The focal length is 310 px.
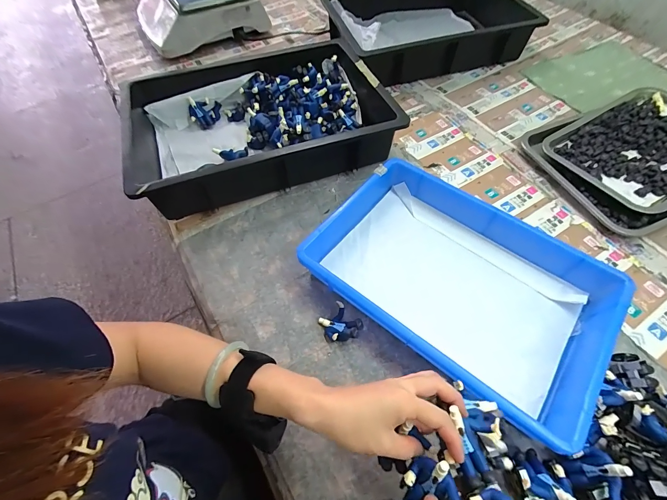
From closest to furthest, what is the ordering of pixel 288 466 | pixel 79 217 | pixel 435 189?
pixel 288 466
pixel 435 189
pixel 79 217

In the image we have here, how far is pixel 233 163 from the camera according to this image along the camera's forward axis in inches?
17.96

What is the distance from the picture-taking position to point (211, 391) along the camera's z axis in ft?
0.95

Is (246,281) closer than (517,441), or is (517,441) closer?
(517,441)

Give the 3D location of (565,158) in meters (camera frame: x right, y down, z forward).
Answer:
(0.424, -0.168, 0.562)

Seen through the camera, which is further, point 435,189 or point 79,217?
point 79,217

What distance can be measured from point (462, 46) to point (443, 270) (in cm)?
56.0

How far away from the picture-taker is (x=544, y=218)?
1.699 ft

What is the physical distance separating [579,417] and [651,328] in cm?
22.2

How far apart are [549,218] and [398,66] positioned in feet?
1.51

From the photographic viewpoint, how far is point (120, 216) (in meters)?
1.66

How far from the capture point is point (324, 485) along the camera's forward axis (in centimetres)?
32.8

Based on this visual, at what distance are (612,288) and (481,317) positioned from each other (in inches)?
6.46

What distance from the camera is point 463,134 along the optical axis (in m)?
0.64

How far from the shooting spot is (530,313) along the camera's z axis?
0.43 m

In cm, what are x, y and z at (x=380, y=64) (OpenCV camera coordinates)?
(10.3, -40.7, 67.2)

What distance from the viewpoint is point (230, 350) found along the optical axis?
0.31m

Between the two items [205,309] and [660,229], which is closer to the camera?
[205,309]

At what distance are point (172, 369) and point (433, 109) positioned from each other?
26.98 inches

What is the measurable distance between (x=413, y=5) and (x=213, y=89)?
2.165 ft

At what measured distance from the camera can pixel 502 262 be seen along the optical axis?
1.535ft

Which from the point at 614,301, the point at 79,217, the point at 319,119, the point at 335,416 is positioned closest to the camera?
the point at 335,416

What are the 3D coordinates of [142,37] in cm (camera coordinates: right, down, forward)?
(-56.3, -62.8, 90.6)
